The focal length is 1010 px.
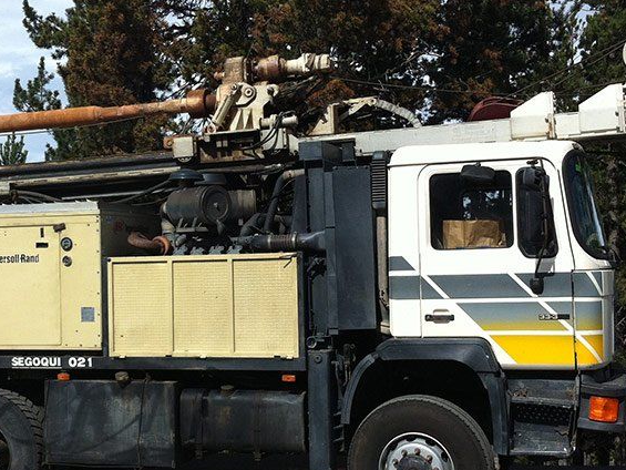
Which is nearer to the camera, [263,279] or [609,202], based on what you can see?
[263,279]

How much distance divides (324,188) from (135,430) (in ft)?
8.70

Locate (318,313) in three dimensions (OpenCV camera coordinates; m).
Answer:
(0.04, 0.65, 8.39)

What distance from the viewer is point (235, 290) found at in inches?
334

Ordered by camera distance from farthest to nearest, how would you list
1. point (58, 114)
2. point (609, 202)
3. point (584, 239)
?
1. point (609, 202)
2. point (58, 114)
3. point (584, 239)

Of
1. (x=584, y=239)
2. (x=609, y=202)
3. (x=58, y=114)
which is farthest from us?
(x=609, y=202)

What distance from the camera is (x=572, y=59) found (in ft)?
66.7

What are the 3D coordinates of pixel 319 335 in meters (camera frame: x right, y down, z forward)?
(0.05, 0.83, 8.35)

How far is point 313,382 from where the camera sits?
823cm

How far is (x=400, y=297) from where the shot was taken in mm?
8196

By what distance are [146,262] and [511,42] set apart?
12.5 meters

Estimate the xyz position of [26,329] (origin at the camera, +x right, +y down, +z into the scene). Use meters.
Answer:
(-2.59, 0.86, 8.97)

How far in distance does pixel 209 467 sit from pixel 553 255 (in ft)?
17.5

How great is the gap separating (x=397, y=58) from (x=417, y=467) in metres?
11.4

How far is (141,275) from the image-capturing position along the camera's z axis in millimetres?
8725

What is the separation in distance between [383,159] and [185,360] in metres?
2.41

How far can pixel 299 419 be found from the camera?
8283mm

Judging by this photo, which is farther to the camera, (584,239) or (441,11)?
(441,11)

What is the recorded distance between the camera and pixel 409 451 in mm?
7901

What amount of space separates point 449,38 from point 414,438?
39.0 feet

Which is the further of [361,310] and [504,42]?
[504,42]

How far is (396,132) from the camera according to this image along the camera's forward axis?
8675 mm

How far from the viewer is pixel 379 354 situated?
8059 millimetres
